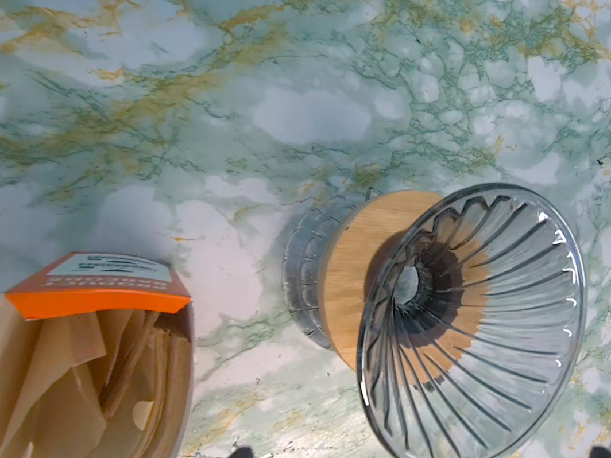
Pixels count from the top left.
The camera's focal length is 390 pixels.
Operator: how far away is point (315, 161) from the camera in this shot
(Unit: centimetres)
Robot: 29.6 cm
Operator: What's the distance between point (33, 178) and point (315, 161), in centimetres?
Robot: 15.6 cm
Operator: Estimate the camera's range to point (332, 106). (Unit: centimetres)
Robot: 29.9 cm
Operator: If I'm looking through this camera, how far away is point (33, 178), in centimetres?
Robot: 26.4 cm
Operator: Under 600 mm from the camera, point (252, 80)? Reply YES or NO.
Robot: YES
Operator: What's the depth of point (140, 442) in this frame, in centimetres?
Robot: 20.2 cm
